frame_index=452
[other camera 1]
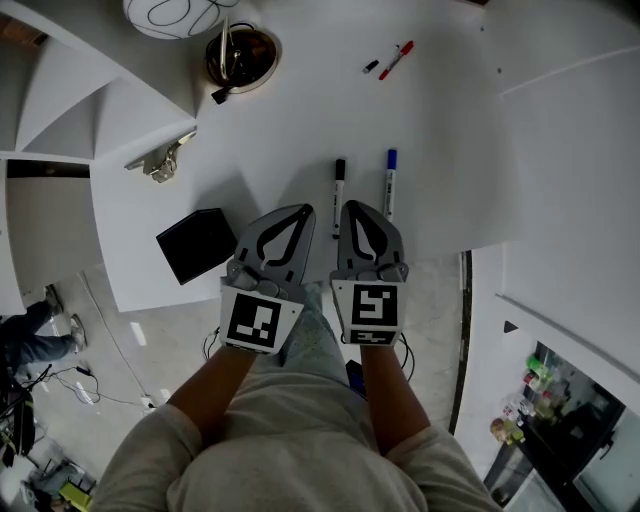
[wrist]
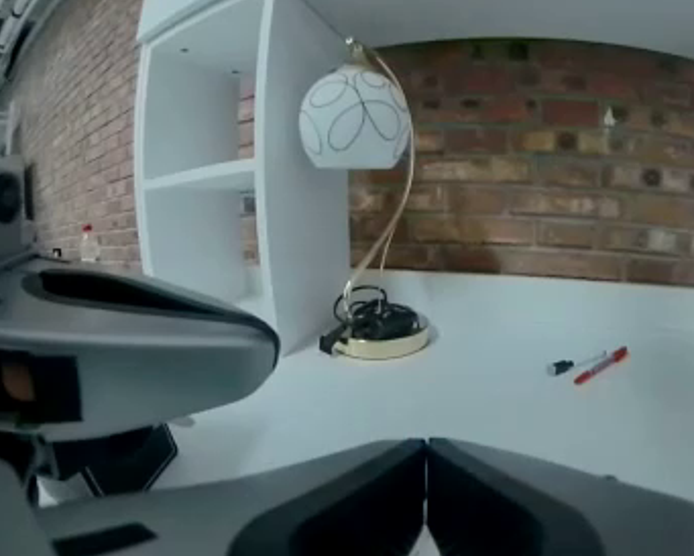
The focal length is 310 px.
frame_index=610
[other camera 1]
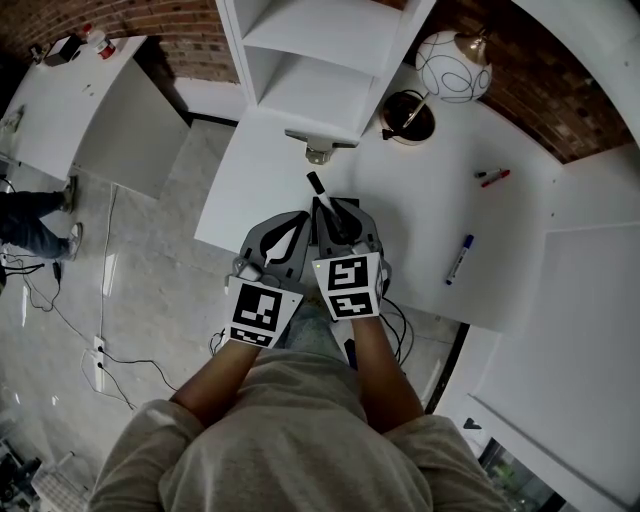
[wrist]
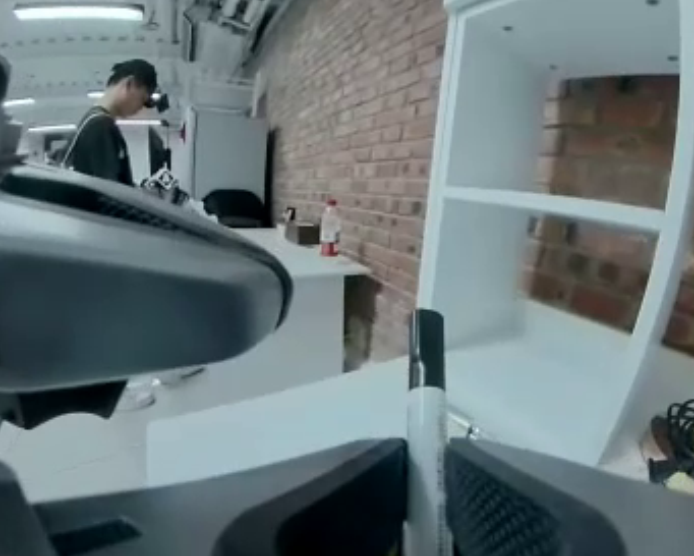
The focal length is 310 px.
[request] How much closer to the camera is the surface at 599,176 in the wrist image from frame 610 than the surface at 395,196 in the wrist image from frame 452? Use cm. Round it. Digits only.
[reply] 20
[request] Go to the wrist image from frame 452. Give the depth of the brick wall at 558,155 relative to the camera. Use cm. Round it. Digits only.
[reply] 45
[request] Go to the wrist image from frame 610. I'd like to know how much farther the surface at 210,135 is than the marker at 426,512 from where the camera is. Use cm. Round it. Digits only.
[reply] 190
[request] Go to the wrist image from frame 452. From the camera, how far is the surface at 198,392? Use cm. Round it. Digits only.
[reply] 9
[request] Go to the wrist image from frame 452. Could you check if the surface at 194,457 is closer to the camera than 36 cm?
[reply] yes
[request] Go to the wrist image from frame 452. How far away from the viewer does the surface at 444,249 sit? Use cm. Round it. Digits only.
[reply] 58
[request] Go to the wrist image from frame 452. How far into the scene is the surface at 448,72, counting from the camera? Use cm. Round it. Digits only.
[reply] 51
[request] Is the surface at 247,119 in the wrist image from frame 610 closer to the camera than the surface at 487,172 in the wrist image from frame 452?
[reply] no
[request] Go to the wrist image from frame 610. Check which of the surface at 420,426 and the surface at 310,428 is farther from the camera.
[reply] surface at 310,428
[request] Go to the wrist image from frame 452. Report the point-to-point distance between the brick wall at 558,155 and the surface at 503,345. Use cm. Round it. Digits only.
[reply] 37
